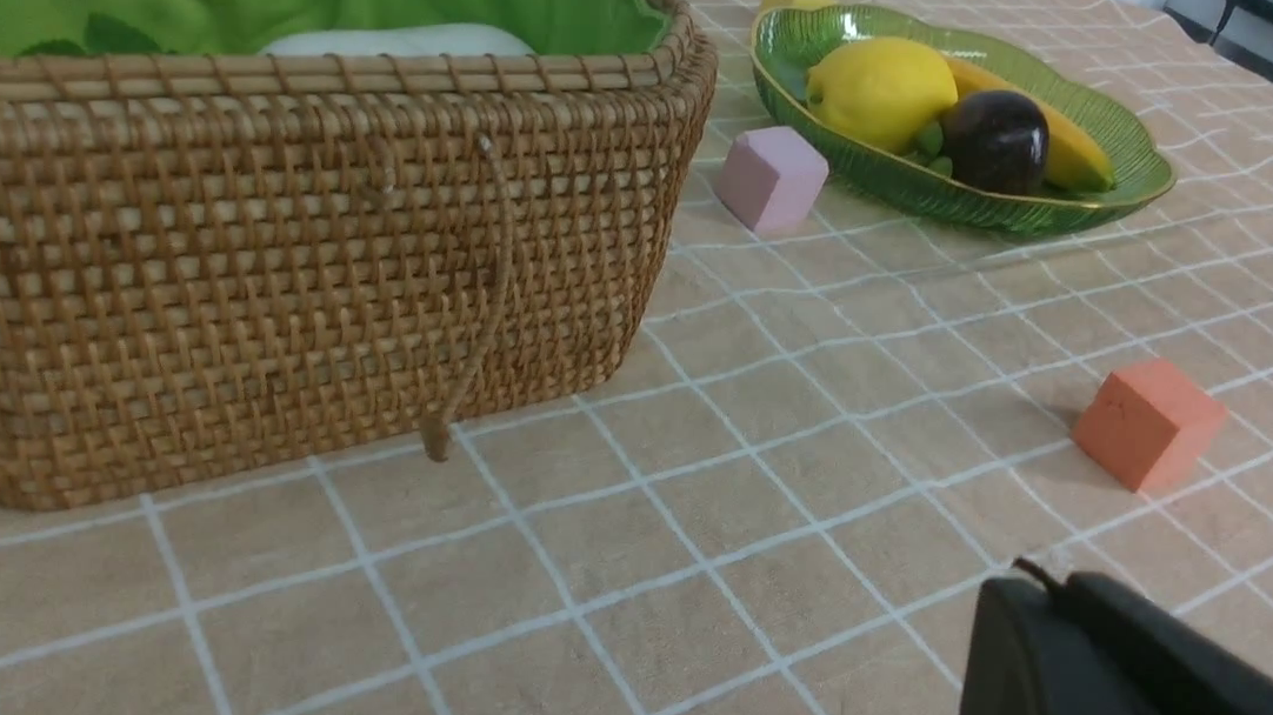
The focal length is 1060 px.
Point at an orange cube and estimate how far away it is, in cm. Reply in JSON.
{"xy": [1146, 422], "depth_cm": 40.5}
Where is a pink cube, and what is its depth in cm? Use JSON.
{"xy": [772, 175], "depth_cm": 49.1}
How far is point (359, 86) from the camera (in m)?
0.27
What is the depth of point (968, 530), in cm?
37.2
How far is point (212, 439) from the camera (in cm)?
30.2
